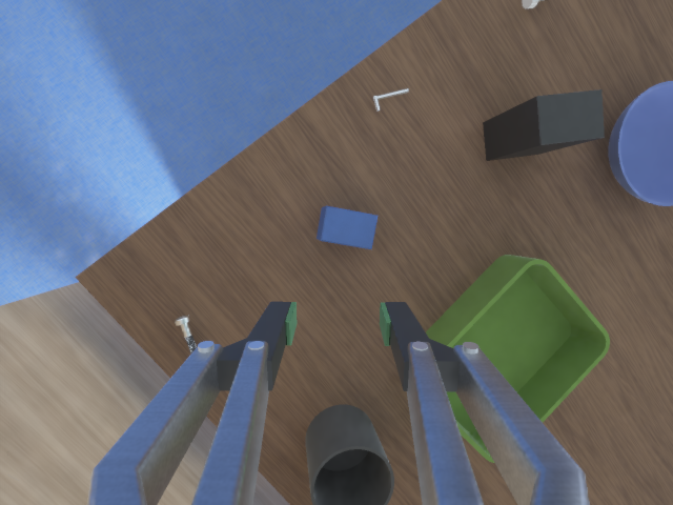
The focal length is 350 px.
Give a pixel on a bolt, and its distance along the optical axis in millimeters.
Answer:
[186,331], 365 millimeters

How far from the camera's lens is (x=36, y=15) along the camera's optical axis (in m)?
1.12

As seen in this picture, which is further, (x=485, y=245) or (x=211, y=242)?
(x=485, y=245)

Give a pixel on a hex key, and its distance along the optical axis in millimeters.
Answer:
[387,96], 382 millimeters

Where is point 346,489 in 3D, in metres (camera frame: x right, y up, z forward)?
(0.011, -0.258, 0.383)

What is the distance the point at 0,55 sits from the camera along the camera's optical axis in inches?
43.96

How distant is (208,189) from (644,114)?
1.701 ft

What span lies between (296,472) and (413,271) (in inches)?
10.64

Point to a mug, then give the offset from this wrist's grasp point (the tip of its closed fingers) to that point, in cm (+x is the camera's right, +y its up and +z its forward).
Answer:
(349, 467), offset (1.5, -22.7, 26.7)

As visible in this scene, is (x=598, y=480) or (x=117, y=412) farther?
(x=598, y=480)

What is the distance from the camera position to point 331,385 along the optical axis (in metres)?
0.41

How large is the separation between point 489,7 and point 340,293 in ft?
1.18

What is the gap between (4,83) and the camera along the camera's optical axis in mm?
1125

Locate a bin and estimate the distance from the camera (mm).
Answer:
(524,335), 435 mm

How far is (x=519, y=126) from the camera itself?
345mm

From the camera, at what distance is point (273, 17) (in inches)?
48.37

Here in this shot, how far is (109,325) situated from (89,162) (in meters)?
1.01

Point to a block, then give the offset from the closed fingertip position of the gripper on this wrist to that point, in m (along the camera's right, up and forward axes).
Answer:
(346, 227), offset (0.009, 0.049, 0.196)

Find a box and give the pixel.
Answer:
[545, 125]

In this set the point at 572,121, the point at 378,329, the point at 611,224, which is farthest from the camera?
the point at 611,224

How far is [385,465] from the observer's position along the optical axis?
0.36m

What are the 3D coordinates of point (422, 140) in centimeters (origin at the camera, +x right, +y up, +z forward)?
(9.6, 12.6, 39.6)

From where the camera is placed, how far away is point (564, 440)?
1.512 ft
